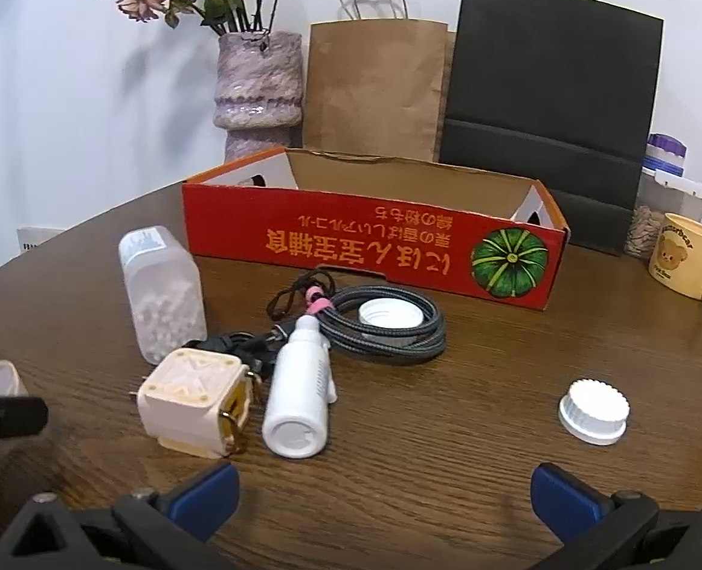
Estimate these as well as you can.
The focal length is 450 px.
> distance from camera to the white cap located at (594, 410)?
20.5 centimeters.
> How far does point (16, 284) sit from the white cap located at (594, 410)?
50.1 centimeters.
> Point (608, 451) or point (157, 546): which one is farther away from the camera?
Point (608, 451).
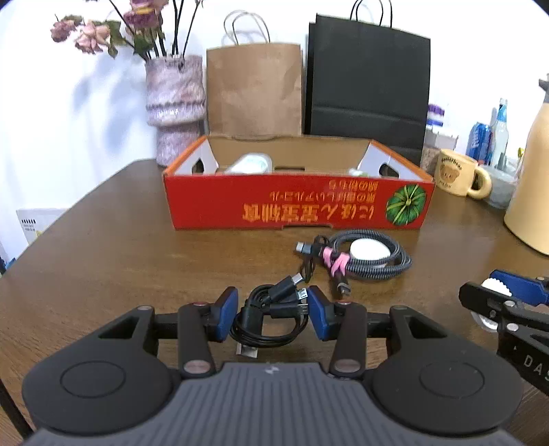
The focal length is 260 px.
> distance from camera to point (225, 174)?
26.0 centimeters.
> How far does point (245, 23) sit from the white bottle located at (250, 164)?
41.9 centimeters.
> The white bottle located at (250, 164) or point (242, 32): which one is farther away from the camera?
Point (242, 32).
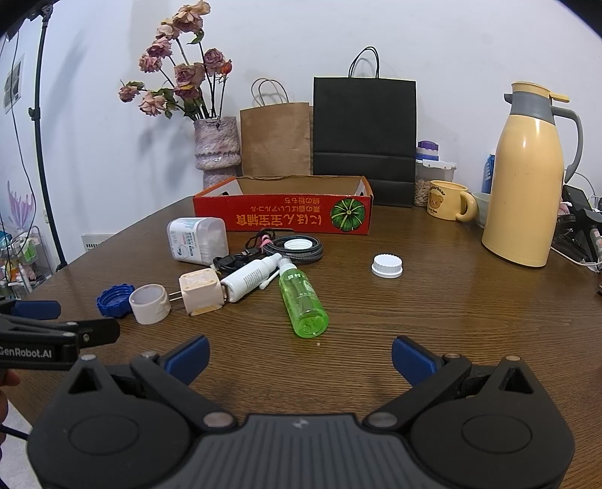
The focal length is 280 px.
> distance from camera to the green bottle located at (302, 303)?
25.0 centimeters.
> How far does the green bottle located at (302, 303) sit from point (275, 270)?
11.7 centimeters.
> Point (162, 204) or point (229, 213): which one is farther away from the camera?
Point (162, 204).
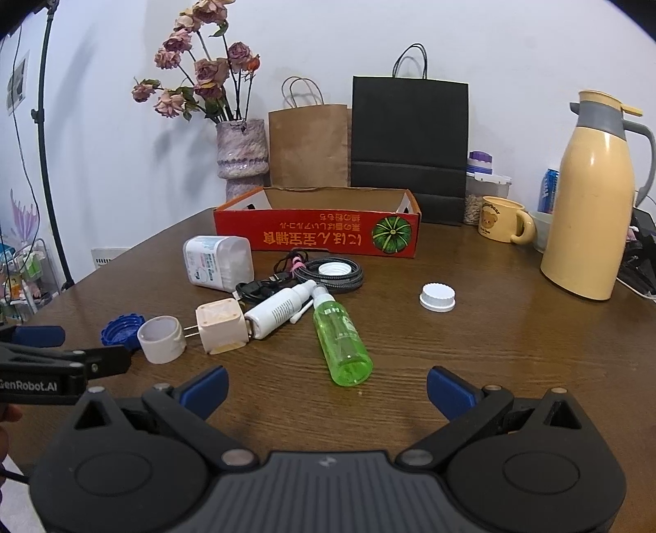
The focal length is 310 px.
> distance from camera to point (167, 91)?
51.5 centimeters.
> How far does the green bottle located at (342, 341) sit from point (139, 442)?
18.7 centimeters.
> Point (325, 66) or point (490, 518): which one is farther away from the camera?
Point (325, 66).
